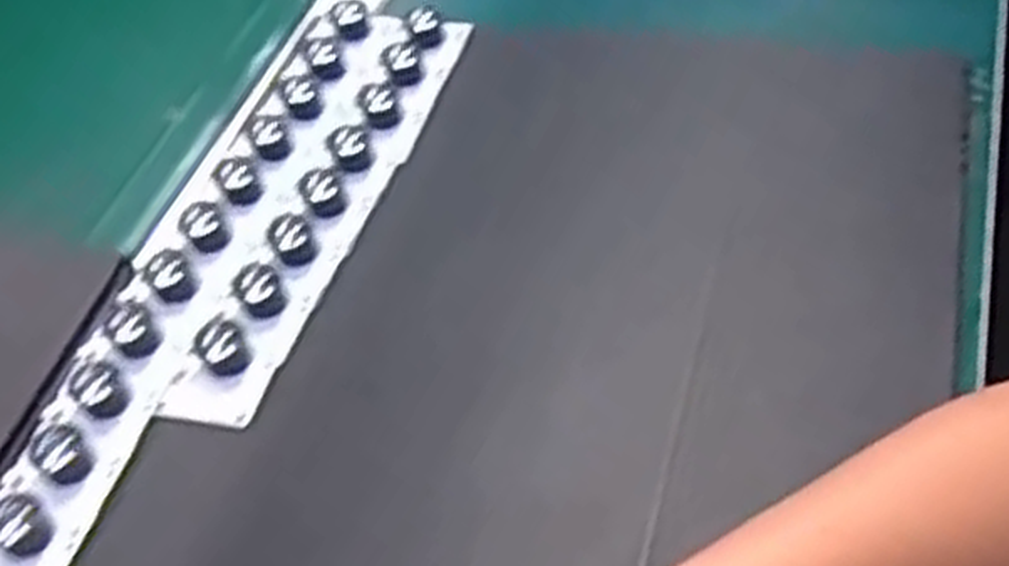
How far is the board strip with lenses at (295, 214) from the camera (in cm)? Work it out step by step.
Edge pixels: (418, 10), (173, 419)
True size ≈ 23.1 cm
Apparent size = √((418 - 173)² + (419 - 10)²) = 477 px
Focal length ≈ 1170 px
Distance from the camera = focal length × true size / apparent size = 1170 × 23.1 / 477 = 56.7 cm
